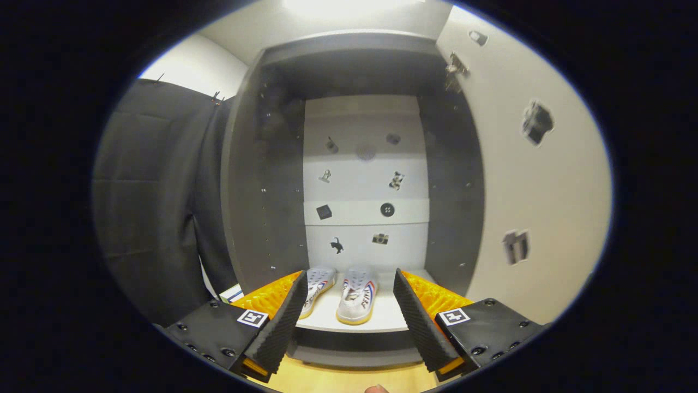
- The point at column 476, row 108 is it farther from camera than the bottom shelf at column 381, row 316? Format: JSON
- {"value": false}
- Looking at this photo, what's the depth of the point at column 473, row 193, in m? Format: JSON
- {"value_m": 0.240}
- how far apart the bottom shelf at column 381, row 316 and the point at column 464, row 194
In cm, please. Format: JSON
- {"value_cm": 30.6}
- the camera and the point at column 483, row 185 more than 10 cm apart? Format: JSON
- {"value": true}
